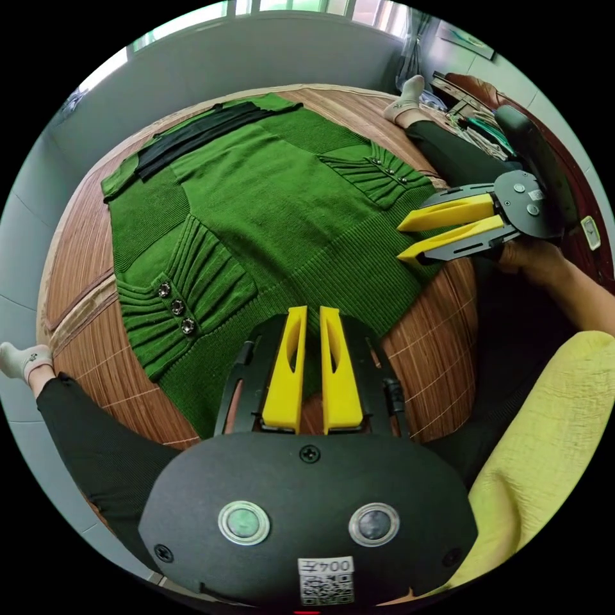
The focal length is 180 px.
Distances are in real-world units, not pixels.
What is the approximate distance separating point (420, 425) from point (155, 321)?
35.7cm

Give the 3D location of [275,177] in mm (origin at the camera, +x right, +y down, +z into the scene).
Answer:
(-52, -202, 223)

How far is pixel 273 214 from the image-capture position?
197mm

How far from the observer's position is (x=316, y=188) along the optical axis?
0.216 m

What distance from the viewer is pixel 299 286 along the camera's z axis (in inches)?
7.35

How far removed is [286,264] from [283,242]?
0.089ft

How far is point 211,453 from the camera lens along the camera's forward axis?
4.2cm

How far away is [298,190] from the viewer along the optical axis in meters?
0.214

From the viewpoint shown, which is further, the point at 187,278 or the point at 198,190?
the point at 198,190

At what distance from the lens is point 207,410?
0.157m

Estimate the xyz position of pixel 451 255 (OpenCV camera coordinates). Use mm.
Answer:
(143, -56, 143)

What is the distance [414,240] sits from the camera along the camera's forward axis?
8.57 inches

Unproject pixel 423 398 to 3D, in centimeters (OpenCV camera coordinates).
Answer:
(14.7, 11.3, 19.2)

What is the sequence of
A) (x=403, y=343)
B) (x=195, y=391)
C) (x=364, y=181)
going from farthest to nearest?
1. (x=364, y=181)
2. (x=403, y=343)
3. (x=195, y=391)

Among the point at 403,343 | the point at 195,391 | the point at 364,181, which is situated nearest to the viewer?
the point at 195,391

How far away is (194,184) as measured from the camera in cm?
21.5

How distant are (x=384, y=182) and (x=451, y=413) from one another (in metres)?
0.379

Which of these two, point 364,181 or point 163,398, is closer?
point 163,398

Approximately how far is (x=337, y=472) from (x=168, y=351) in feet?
0.660

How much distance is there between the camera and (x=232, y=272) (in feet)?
0.601

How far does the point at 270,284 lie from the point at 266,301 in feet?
0.060

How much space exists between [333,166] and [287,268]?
0.689 ft

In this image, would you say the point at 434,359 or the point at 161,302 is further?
the point at 434,359
